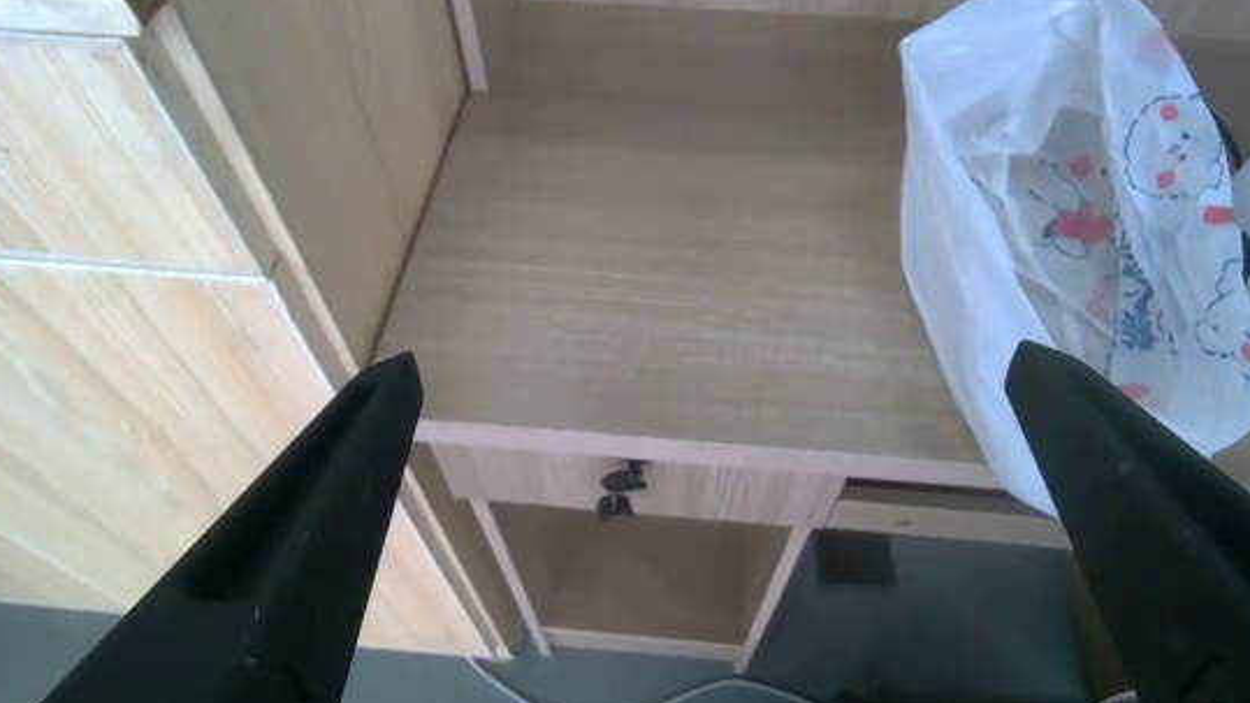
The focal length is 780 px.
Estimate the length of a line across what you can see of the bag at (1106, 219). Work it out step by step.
Physical size ≈ 20.2 cm
Edge pixels: (912, 293), (1231, 173)
Apparent size = √((1231 - 912)² + (293 - 173)²) = 341 px
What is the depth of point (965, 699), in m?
1.05
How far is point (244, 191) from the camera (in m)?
0.36
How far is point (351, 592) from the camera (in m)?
0.10
